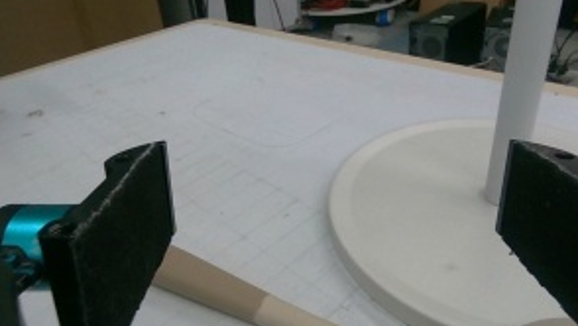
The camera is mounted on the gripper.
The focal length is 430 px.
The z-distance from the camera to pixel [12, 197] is thirty-three centimetres.
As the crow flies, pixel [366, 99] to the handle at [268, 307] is twenty-six centimetres.
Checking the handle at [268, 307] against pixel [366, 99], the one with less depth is the handle at [268, 307].
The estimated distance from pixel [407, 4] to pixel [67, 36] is two hundred forty-six centimetres.
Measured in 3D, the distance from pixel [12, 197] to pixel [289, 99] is twenty-six centimetres.
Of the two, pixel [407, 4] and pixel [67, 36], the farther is pixel [407, 4].
